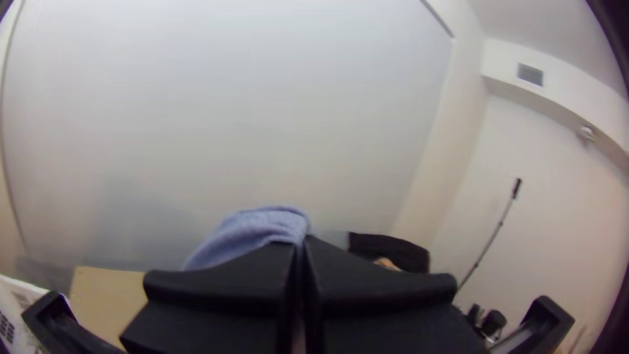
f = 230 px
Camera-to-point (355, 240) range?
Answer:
Relative to the camera, point (355, 240) sits at a depth of 83.0 cm.
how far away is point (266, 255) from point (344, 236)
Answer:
distance from point (344, 236) to point (266, 255) is roughly 100.2 cm
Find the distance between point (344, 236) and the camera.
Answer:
The distance from the camera to point (344, 236) is 101.6 cm.
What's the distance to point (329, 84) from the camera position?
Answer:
In camera coordinates, point (329, 84) has a depth of 67.3 cm.
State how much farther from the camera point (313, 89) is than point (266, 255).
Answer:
Point (313, 89) is more remote from the camera than point (266, 255) by 58.9 cm.
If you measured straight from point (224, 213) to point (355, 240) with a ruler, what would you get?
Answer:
A string stretched from point (224, 213) to point (355, 240) would measure 49.2 cm.
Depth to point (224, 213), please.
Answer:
The camera sees point (224, 213) at a depth of 69.5 cm.
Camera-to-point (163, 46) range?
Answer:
Point (163, 46) has a depth from the camera of 41.8 cm.
